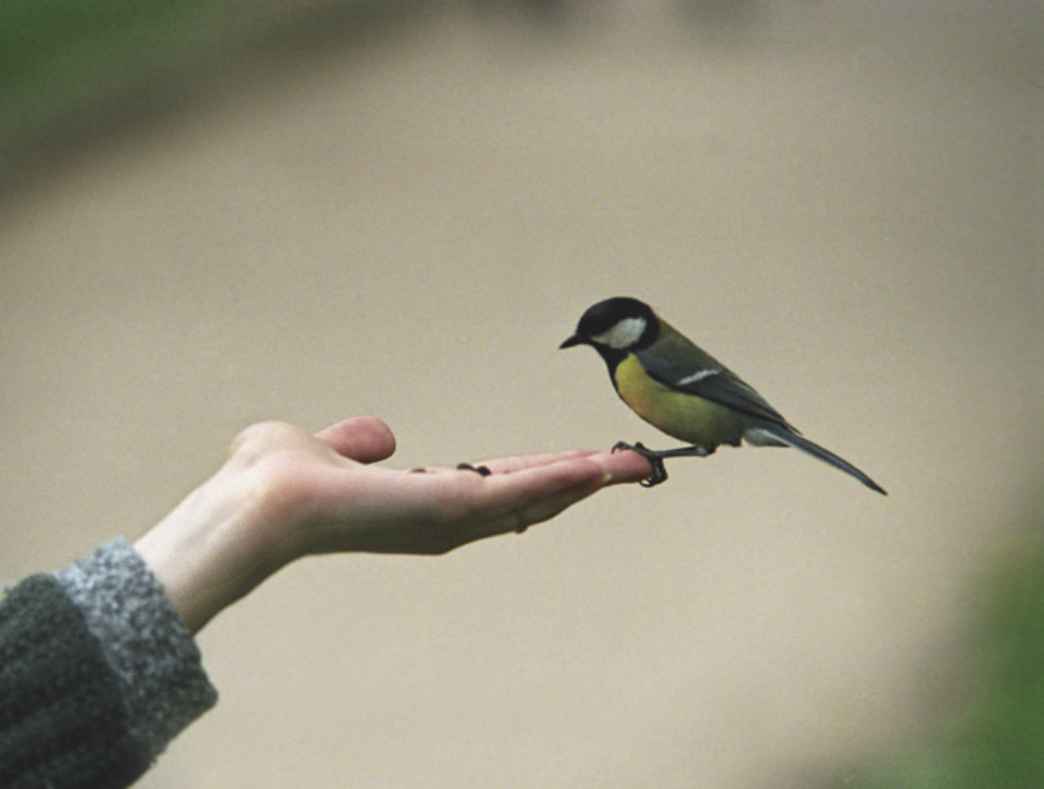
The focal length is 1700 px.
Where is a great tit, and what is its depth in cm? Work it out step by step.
Location: (685, 390)
Edge pixels: (580, 321), (885, 494)
Size in pixels = sqrt((885 - 580)^2 + (494 - 321)^2) = 351 px
True size ≈ 13.2 cm
Distance = focal length * true size / size in pixels = 1700 * 13.2 / 351 = 63.9 cm
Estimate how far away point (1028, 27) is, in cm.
83.4
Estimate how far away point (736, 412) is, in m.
0.64
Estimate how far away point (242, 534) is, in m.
0.54
